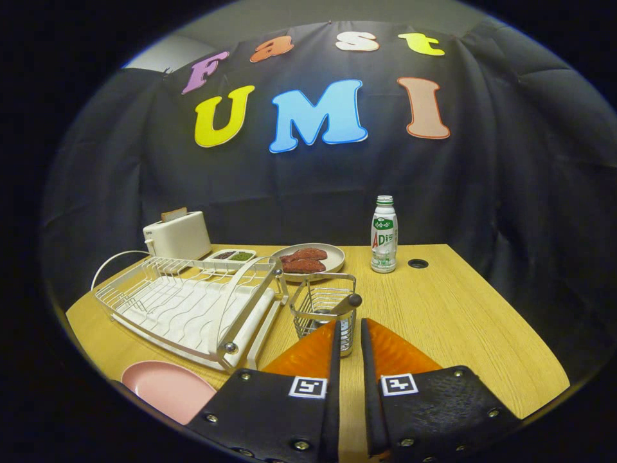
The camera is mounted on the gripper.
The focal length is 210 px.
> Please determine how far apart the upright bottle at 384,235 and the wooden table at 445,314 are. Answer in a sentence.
distance from the upright bottle at 384,235 to the wooden table at 445,314 is roughly 9.2 inches
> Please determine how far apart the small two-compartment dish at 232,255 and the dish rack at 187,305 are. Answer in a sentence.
distance from the small two-compartment dish at 232,255 to the dish rack at 187,305 is roughly 11.2 inches
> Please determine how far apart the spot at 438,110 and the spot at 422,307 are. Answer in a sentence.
distance from the spot at 438,110 to the spot at 422,307 is roughly 27.8 inches
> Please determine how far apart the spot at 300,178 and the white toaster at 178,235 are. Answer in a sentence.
distance from the spot at 300,178 to the white toaster at 178,235 is roughly 17.2 inches
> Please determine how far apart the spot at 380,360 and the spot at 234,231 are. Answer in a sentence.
distance from the spot at 380,360 to the spot at 234,231 is roughly 30.5 inches
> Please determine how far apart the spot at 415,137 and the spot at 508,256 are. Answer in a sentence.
distance from the spot at 415,137 to the spot at 508,256 is roughly 23.6 inches
